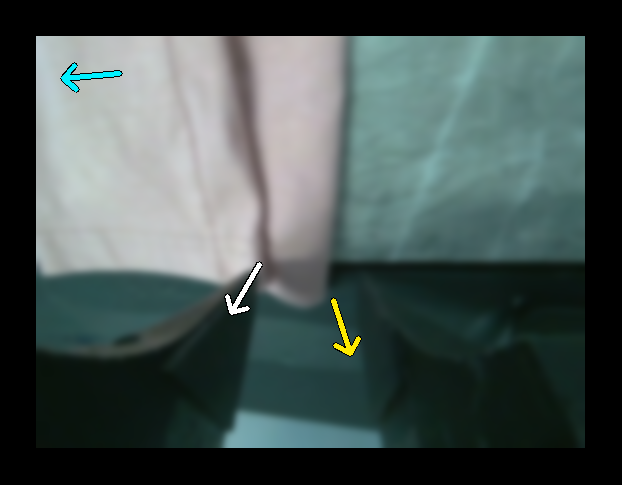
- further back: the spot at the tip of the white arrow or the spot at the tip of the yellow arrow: spot at the tip of the yellow arrow
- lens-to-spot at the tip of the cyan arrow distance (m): 0.160
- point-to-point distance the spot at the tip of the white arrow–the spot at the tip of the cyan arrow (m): 0.148
